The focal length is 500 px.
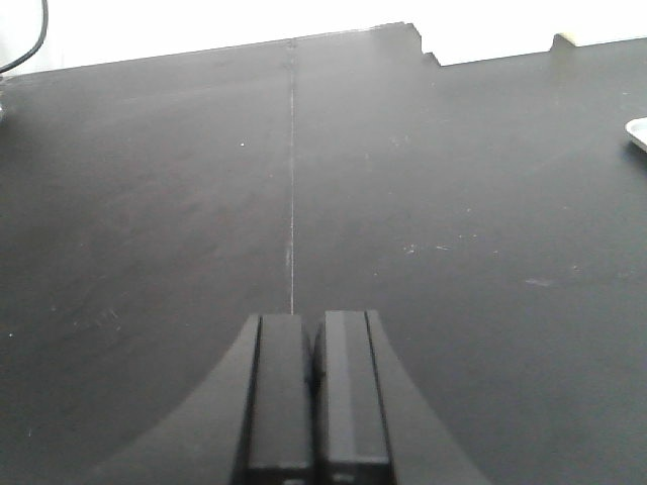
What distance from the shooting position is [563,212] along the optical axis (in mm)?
350

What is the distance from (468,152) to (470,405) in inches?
9.76

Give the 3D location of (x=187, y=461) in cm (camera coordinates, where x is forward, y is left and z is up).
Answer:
(6.6, 1.6, -3.2)

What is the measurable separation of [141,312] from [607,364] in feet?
0.882

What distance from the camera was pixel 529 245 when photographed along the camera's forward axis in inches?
12.93

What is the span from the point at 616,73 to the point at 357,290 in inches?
15.84

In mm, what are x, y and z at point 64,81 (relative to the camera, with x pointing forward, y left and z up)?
(739, 365, 205)

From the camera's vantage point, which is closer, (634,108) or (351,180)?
(351,180)

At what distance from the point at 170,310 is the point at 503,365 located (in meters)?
0.201

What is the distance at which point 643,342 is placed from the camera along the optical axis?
25.8 centimetres

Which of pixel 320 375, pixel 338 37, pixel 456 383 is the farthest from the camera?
pixel 338 37

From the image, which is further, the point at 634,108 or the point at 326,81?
the point at 326,81

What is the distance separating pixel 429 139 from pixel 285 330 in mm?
385

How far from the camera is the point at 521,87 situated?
522mm

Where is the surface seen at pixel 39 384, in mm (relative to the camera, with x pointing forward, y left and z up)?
(288, 156, -94)

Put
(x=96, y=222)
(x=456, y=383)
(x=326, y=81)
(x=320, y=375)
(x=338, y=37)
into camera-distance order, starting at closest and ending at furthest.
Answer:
(x=320, y=375)
(x=456, y=383)
(x=96, y=222)
(x=326, y=81)
(x=338, y=37)

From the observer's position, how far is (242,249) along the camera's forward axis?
364mm

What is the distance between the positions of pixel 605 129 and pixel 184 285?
37.0 cm

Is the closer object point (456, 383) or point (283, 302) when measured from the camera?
point (456, 383)

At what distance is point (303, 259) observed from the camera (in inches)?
13.66

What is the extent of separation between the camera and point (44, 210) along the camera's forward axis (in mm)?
446

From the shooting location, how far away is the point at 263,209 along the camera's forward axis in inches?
15.88

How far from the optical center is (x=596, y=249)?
316 mm
